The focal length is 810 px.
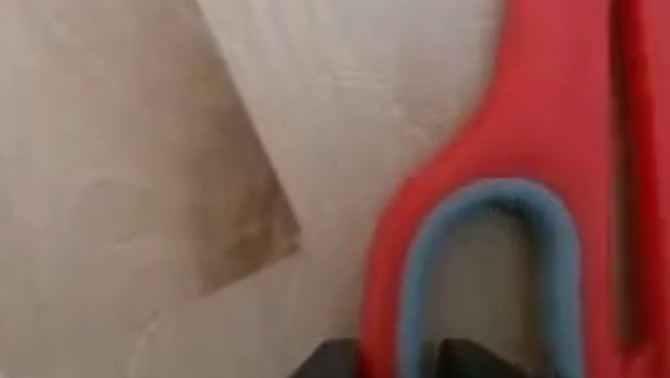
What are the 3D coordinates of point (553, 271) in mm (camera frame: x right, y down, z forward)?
(25, 10, 93)

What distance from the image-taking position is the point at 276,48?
3.63 inches

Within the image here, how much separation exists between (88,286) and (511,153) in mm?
50

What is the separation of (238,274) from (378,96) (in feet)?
0.086

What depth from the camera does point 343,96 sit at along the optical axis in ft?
0.305

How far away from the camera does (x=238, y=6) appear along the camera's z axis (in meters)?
0.091

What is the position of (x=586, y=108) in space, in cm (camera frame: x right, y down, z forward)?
(2.8, -0.9, 9.2)

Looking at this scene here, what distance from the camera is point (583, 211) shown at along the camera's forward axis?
92mm

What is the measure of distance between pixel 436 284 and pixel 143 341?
35 millimetres

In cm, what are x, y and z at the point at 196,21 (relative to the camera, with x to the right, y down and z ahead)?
(-1.6, -1.9, 9.1)

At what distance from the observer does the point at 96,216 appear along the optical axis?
0.092 m

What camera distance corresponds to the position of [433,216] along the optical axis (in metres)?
0.091

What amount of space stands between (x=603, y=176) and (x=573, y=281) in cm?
1.2

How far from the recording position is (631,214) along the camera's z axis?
0.315ft

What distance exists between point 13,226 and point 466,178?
5.3 centimetres

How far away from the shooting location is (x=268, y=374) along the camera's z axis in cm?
9.5

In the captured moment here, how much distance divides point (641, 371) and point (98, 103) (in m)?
0.070

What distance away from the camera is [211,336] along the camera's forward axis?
9.4 cm
